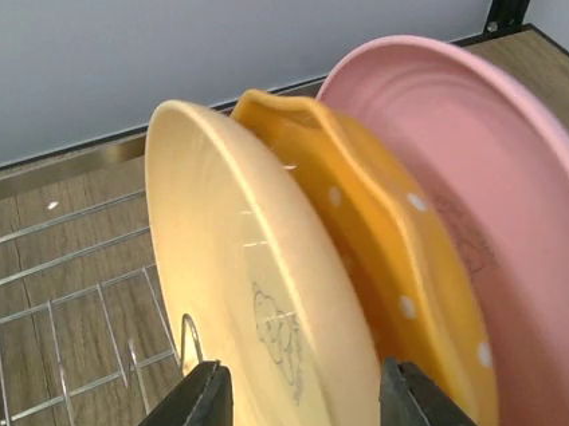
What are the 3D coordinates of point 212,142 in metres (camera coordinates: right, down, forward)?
(-0.020, -0.020, 0.149)

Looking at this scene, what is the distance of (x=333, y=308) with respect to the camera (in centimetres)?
11.9

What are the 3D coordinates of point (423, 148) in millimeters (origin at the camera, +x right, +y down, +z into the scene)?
(58, -27, 218)

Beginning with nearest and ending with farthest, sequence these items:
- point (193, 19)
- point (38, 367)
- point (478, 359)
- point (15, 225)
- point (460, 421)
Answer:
1. point (460, 421)
2. point (478, 359)
3. point (38, 367)
4. point (15, 225)
5. point (193, 19)

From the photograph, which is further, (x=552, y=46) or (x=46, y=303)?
(x=552, y=46)

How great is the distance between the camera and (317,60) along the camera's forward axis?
54.6 centimetres

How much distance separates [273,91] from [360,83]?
31.0 centimetres

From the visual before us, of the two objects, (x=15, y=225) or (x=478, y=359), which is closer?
(x=478, y=359)

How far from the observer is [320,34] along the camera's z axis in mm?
521

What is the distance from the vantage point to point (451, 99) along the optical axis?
0.201 metres

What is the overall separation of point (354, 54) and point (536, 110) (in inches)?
3.66

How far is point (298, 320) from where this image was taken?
0.384 ft

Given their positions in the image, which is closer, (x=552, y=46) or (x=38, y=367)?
(x=38, y=367)

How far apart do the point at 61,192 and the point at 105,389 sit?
168 mm

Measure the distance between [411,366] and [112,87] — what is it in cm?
44.7

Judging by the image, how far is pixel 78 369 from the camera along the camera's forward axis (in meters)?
0.315

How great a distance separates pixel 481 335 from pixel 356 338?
4.2cm

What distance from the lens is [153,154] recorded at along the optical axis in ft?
0.736

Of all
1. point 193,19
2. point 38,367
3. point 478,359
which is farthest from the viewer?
point 193,19

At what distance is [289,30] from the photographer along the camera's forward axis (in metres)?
0.504

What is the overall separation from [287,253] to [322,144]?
5.5cm

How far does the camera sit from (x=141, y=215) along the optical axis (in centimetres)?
38.8

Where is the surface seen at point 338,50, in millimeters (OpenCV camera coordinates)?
(58, -172, 547)
